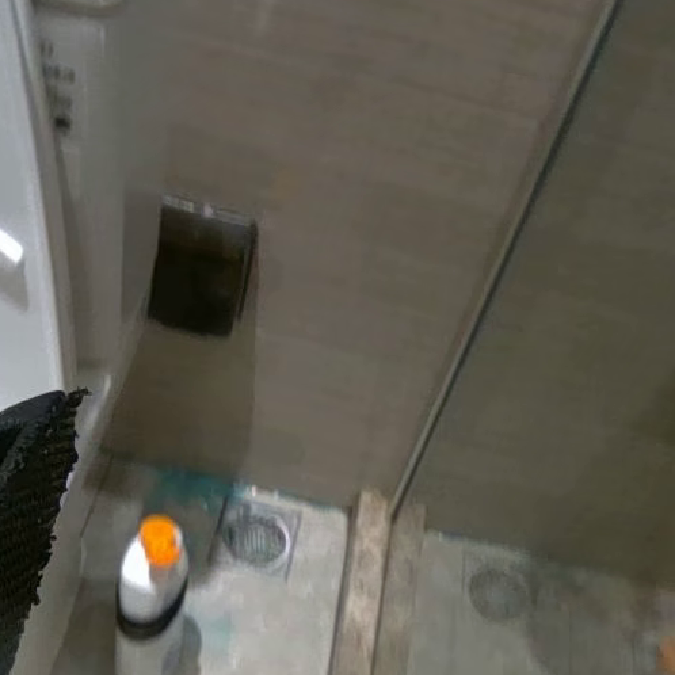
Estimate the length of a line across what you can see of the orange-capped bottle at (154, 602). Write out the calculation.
Physical span: about 6.2 cm
Opposite edges: (117, 599), (181, 605)
Apparent span = sqrt((181 - 117)^2 + (605 - 599)^2) = 64 px
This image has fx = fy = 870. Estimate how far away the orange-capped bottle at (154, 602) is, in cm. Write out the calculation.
Depth = focal length * physical span / apparent span = 870 * 6.2 / 64 = 84.3 cm
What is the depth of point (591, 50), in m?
0.646
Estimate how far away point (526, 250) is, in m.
0.784
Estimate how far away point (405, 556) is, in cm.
107.8
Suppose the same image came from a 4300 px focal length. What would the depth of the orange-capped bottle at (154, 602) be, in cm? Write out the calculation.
Depth = focal length * physical span / apparent span = 4300 * 6.2 / 64 = 416.6 cm
